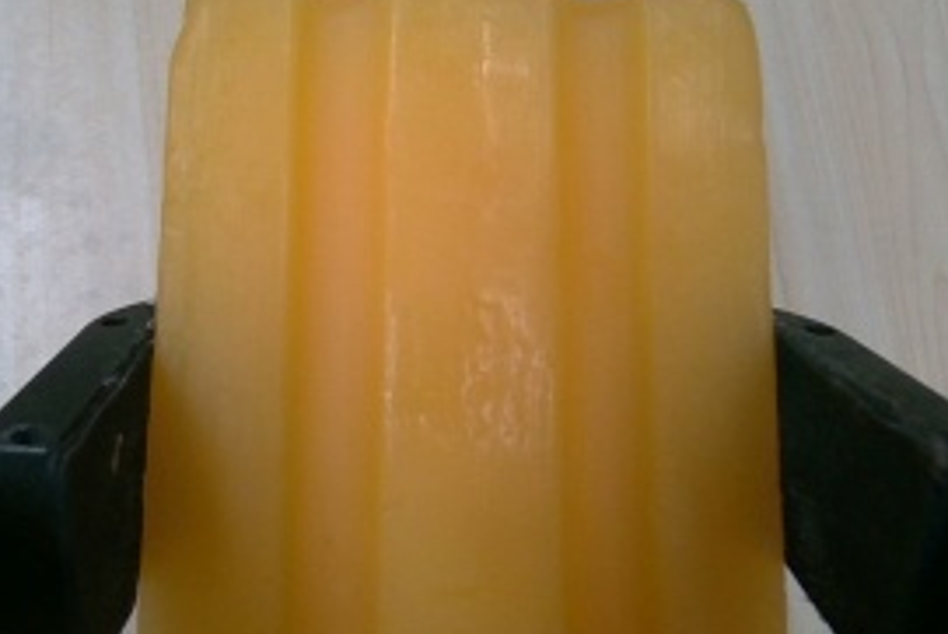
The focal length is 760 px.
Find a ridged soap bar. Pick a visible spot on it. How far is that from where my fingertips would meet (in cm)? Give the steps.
Where the fingertips would meet: at (436, 331), depth ≈ 11.2 cm
Ridged soap bar: at (463, 481), depth ≈ 7.7 cm
Ahead = object depth - fingertip depth = 7.7 - 11.2 = -3.5 cm
Right of the fingertips ≈ 0.0 cm
Down from the fingertips ≈ 1.3 cm
Distance = sqrt(ahead^2 + right^2 + down^2) = sqrt((-3.5)^2 + 0.0^2 + 1.3^2) = 3.7 cm
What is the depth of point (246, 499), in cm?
7.9
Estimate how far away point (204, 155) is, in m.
0.083
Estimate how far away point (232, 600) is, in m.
0.078
